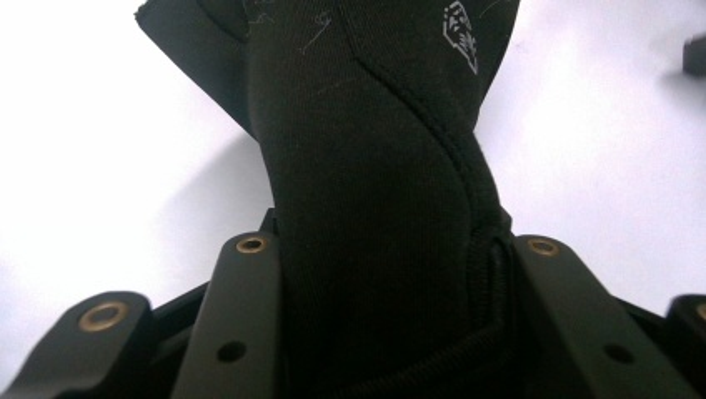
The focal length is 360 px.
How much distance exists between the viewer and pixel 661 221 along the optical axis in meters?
0.16

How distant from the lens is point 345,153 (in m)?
0.07

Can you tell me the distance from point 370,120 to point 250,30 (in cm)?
4.0

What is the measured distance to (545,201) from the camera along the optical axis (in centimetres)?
15.8

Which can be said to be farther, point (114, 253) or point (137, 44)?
point (137, 44)

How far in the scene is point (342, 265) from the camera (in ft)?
0.23

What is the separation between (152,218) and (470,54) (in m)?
0.14

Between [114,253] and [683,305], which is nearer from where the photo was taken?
[683,305]

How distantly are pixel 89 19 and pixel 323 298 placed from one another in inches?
7.85

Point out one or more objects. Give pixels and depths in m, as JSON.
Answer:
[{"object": "black fabric", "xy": [367, 185], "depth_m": 0.072}]

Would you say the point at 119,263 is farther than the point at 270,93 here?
Yes

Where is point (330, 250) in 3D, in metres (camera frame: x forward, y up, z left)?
(0.072, -0.010, 0.004)

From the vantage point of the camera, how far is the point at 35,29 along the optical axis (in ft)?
0.58

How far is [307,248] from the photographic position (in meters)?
0.07

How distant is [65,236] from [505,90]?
205 mm

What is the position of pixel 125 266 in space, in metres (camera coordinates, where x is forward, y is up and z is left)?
(0.145, -0.027, 0.092)

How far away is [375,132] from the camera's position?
73 mm

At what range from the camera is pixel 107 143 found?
16.0 centimetres
